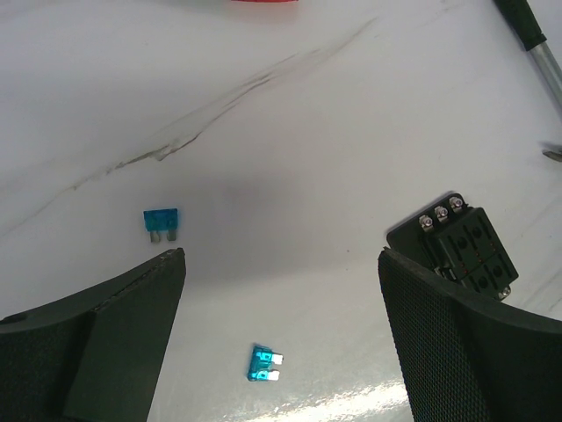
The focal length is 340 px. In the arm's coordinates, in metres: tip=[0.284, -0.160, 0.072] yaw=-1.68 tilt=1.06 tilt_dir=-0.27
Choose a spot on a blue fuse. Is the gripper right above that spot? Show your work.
Blue fuse: pixel (159, 220)
Spot straight below the gripper: (242, 258)
Offset right in the picture ~ -0.050 m
Offset up in the picture ~ 0.022 m
Picture right, in the arm's axes = (cos(yaw), sin(yaw)) = (cos(-1.68), sin(-1.68)) = (-0.109, -0.994)
Picture up, in the arm's axes = (-sin(yaw), cos(yaw)) = (0.994, -0.109)
Move = offset right * picture right + offset up * picture up = -0.050 * (-0.109, -0.994) + 0.022 * (0.994, -0.109) = (0.027, 0.047) m
Target = tip + move = (0.284, -0.160) + (0.027, 0.047) = (0.311, -0.113) m
Length of the move = sqrt(0.027**2 + 0.047**2) = 0.054 m
Lined up (within 0.02 m)? 0.054 >= 0.02, so no
